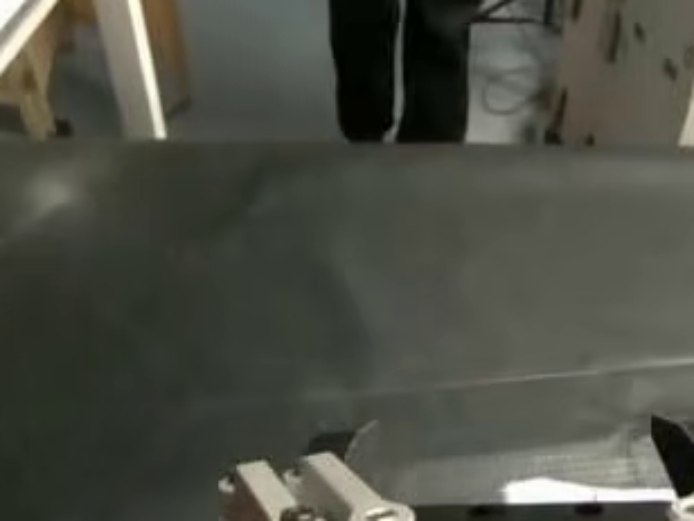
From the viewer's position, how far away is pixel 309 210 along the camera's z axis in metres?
0.35

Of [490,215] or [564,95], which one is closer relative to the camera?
[490,215]

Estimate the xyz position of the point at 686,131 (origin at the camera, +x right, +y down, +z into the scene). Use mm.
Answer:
(556, -213, 1142)

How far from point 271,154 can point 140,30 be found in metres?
0.64

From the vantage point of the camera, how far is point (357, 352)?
11.23 inches

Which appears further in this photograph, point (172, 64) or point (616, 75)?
point (172, 64)

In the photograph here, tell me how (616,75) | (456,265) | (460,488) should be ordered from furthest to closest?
(616,75), (456,265), (460,488)

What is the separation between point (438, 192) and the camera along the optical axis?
35.7 centimetres

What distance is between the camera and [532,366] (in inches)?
10.86

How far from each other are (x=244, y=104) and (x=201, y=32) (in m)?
0.46

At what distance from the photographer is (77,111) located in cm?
187.3

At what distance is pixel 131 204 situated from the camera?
0.36 meters

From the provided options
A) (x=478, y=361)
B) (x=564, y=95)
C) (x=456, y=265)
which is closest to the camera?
(x=478, y=361)

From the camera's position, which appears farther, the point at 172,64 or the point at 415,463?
the point at 172,64

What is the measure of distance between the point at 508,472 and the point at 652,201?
17.5cm

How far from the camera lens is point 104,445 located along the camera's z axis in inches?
10.29

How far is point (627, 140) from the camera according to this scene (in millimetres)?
1386

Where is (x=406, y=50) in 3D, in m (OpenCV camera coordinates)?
(0.120, -0.410, 1.454)

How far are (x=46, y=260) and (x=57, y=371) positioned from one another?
62mm

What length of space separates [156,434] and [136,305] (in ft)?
0.21

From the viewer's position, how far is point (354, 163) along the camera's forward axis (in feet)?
1.24

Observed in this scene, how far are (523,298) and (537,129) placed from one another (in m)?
1.62

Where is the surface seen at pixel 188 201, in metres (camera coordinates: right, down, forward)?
(-0.070, -0.027, 0.357)
